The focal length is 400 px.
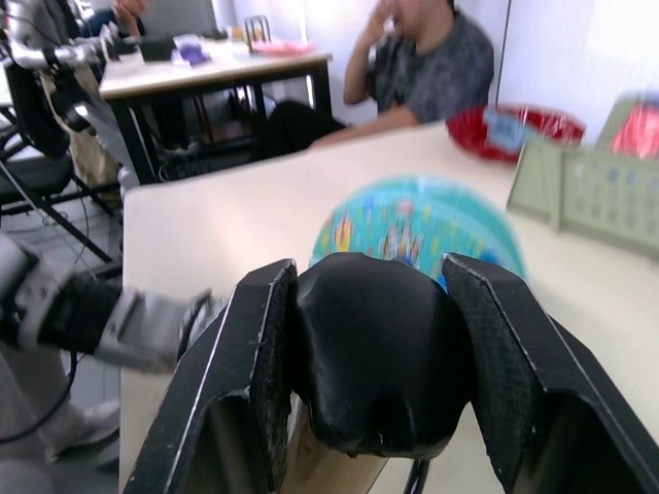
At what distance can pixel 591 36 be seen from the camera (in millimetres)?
701

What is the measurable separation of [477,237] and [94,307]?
0.287 m

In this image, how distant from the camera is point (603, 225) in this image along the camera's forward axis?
46.1 centimetres

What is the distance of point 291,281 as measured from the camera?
8.7cm

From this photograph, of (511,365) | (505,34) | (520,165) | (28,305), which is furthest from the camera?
(505,34)

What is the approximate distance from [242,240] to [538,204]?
1.299 feet

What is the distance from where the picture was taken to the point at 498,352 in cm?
6.5

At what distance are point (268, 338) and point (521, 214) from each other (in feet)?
1.830

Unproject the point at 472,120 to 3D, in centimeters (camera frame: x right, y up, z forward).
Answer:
(28.2, 24.0, 77.7)

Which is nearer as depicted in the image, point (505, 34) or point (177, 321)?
point (177, 321)

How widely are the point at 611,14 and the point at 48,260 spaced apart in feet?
2.887

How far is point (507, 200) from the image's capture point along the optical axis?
0.555 metres

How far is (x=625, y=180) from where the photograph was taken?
1.401 feet

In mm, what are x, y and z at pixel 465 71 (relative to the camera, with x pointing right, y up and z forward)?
(342, 426, 982)

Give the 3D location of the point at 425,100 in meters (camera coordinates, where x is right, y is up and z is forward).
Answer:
(0.254, 0.371, 1.031)

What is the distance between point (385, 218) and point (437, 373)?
21.9 cm

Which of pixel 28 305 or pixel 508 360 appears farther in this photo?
pixel 28 305

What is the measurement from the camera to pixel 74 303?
0.979 feet

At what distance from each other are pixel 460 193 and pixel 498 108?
62.3 cm

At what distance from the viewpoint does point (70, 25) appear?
1649mm

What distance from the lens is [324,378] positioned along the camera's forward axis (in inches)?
2.70

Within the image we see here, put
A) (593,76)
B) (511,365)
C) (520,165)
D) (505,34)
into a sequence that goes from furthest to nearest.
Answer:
1. (505,34)
2. (593,76)
3. (520,165)
4. (511,365)

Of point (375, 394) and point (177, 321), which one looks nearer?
point (375, 394)
